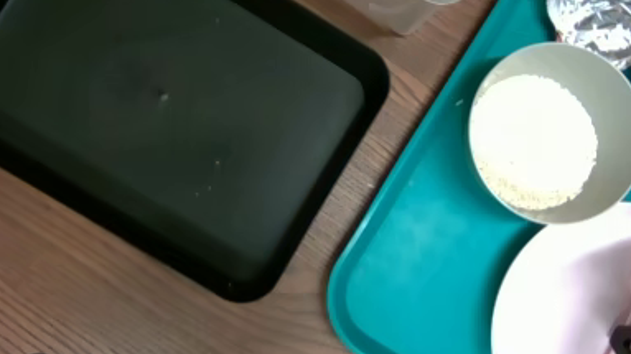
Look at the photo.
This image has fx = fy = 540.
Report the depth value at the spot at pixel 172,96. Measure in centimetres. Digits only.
37.6

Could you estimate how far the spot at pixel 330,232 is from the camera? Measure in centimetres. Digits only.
38.0

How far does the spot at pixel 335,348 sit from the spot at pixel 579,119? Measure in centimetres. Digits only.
23.9

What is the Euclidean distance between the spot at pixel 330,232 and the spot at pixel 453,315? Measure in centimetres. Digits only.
10.7

